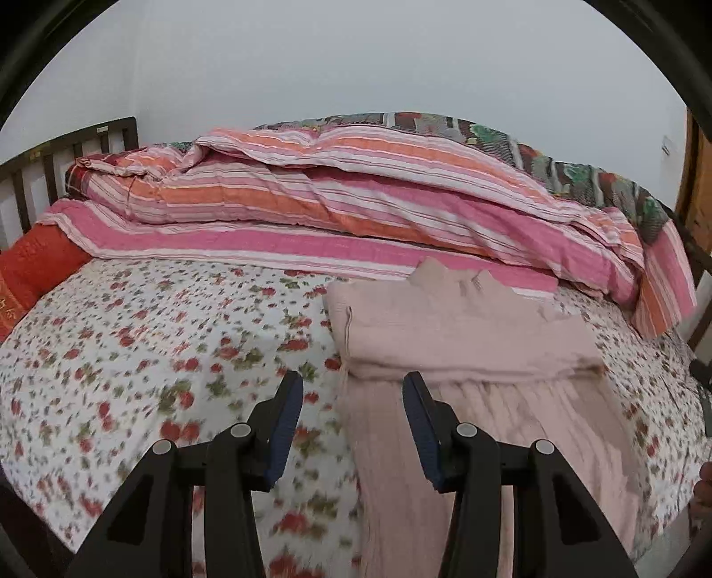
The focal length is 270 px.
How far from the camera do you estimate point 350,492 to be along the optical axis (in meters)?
0.171

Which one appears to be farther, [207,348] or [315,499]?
[207,348]

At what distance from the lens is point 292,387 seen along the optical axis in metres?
0.101

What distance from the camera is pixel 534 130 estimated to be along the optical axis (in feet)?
1.554

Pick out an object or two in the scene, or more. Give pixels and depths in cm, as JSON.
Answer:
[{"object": "white floral bedsheet", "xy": [147, 356], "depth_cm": 24.1}, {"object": "pale pink ribbed knit sweater", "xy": [463, 329], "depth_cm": 30.7}]

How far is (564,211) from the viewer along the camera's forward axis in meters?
0.416

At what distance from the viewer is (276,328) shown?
0.307 meters

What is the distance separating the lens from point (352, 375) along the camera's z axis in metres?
0.259

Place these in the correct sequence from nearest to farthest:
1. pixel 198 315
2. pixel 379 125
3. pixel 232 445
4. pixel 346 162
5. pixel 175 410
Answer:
pixel 232 445
pixel 175 410
pixel 198 315
pixel 346 162
pixel 379 125

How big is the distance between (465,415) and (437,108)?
0.664 m

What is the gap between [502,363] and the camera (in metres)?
0.266

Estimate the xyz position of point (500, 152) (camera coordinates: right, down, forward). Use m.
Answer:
(0.330, -0.349, 0.469)

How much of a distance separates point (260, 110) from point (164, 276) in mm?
567

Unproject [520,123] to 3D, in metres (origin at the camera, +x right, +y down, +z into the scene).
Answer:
(0.429, -0.473, 0.476)

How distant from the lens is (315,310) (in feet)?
1.129

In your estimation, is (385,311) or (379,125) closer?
(385,311)

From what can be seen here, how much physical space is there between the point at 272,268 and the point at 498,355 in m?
0.343

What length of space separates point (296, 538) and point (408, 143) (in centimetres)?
55.8
